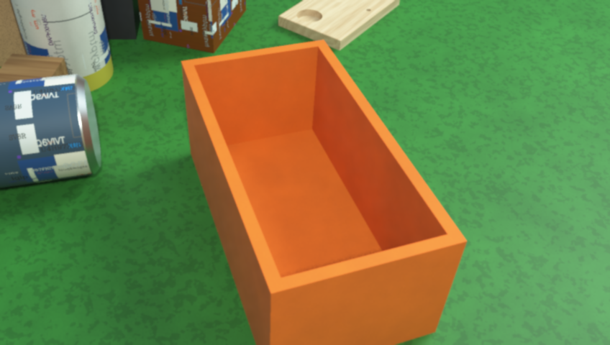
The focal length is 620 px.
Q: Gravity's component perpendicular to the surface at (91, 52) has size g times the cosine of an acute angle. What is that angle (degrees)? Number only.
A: 90
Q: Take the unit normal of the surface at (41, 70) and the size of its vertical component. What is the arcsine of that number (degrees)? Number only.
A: 90
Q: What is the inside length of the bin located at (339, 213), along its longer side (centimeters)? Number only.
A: 17
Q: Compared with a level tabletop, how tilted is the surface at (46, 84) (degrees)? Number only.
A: 5
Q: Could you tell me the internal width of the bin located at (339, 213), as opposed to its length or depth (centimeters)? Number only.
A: 8
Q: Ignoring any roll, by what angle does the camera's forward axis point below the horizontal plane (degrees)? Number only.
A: 43
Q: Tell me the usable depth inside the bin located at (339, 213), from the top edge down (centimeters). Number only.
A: 7
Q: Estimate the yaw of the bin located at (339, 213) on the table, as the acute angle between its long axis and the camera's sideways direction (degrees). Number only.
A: 70
